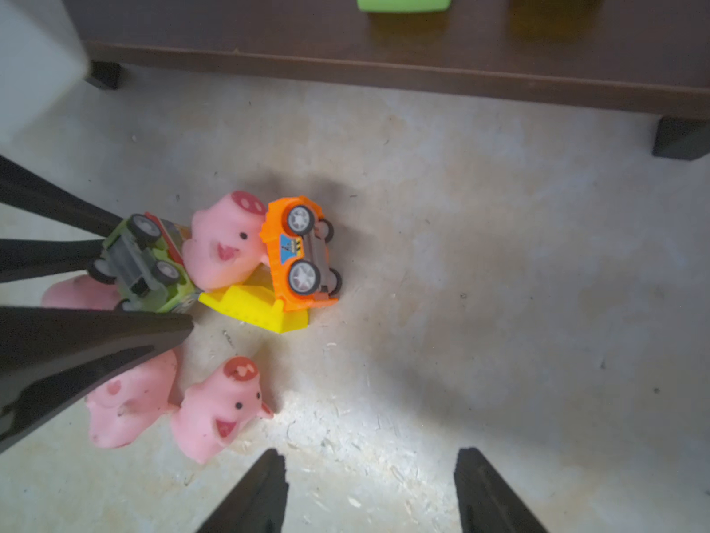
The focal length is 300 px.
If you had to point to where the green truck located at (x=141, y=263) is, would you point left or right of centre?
left
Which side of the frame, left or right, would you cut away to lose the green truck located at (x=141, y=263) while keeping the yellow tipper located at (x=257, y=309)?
left
